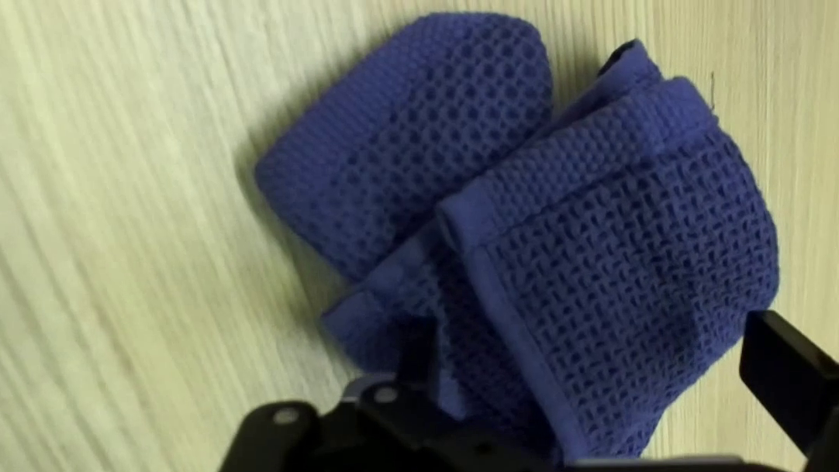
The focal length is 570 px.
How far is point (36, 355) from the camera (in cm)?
13.1
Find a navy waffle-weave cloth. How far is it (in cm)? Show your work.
Position in the image: (612, 229)
Endpoints: (504, 343), (763, 200)
Span in the image = √((763 − 504)² + (343 − 200)²) = 296 px
Actual span ≈ 8.4 cm
Depth = focal length × actual span / span in the image = 570 × 8.4 / 296 = 16.2 cm
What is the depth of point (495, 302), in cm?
15.0
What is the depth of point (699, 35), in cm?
26.2
